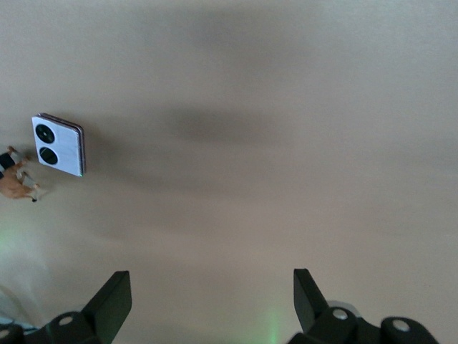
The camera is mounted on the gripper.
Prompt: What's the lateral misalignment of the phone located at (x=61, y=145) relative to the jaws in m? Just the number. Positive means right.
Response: -0.243

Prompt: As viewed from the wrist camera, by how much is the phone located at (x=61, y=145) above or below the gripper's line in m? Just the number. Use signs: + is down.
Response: -0.071

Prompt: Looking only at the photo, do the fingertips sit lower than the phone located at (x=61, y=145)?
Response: yes

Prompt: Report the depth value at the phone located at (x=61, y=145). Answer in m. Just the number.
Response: 0.416

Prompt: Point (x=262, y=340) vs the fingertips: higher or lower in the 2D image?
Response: lower

